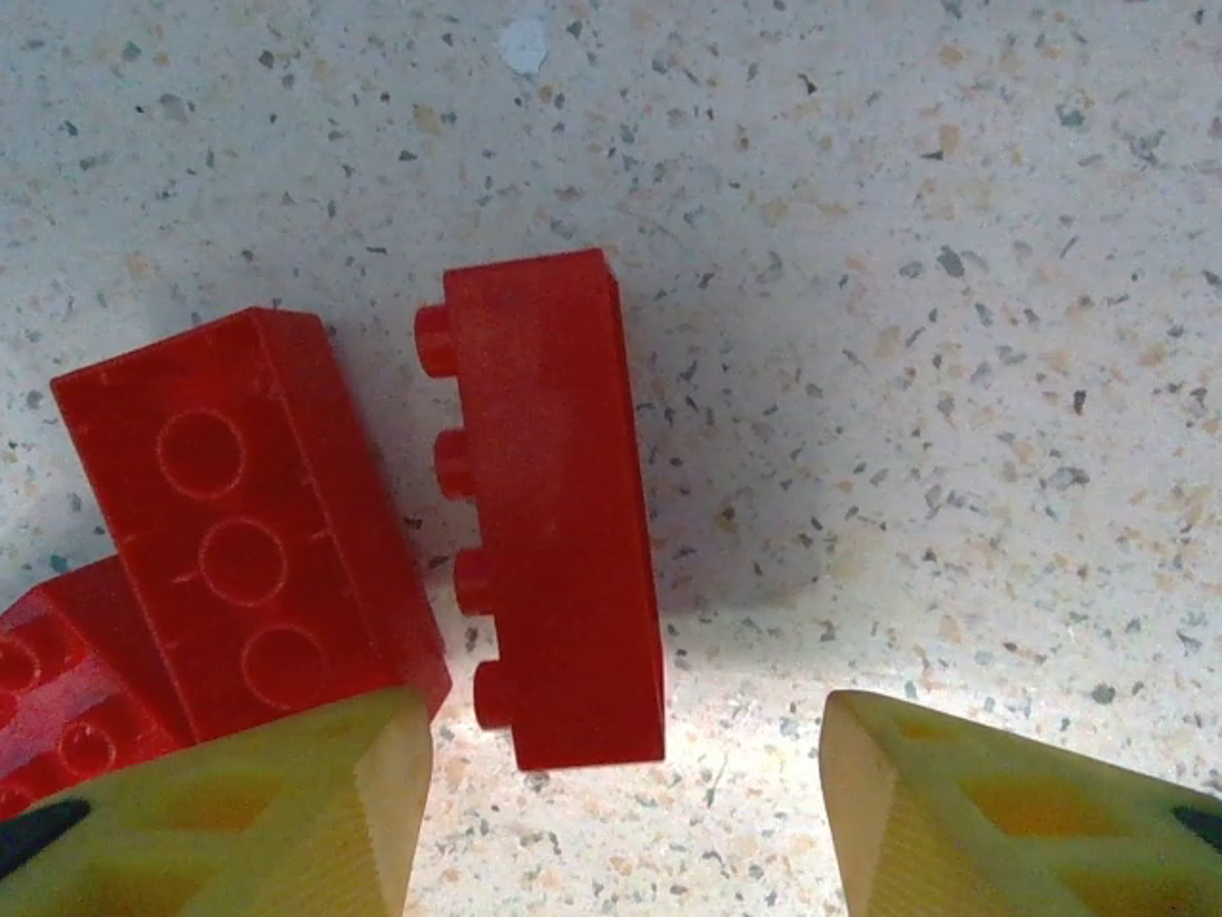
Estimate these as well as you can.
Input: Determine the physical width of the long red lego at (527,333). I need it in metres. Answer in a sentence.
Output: Side to side, the width of the long red lego at (527,333) is about 0.020 m.
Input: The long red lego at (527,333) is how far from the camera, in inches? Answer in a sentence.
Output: The long red lego at (527,333) lies at roughly 3.5 in from the camera.
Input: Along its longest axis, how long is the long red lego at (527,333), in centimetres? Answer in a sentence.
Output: Taking its longest dimension, the long red lego at (527,333) measures about 6.3 cm.
